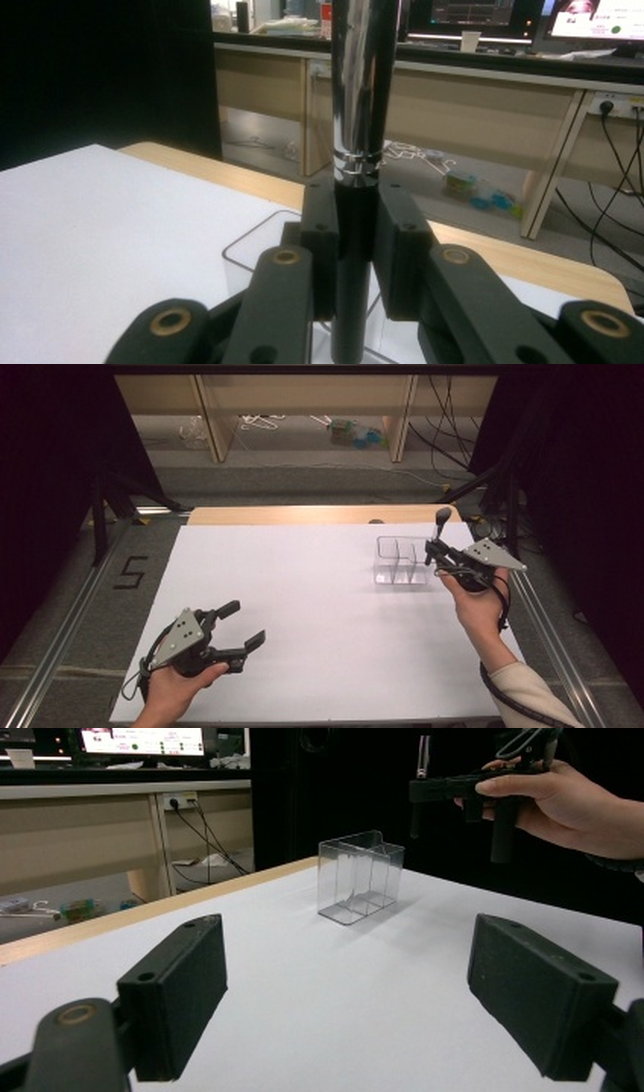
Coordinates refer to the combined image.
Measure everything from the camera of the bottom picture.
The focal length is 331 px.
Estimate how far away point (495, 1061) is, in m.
0.254
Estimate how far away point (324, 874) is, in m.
0.436
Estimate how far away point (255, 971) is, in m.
0.346
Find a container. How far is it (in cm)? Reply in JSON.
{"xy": [362, 877], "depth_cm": 42.8}
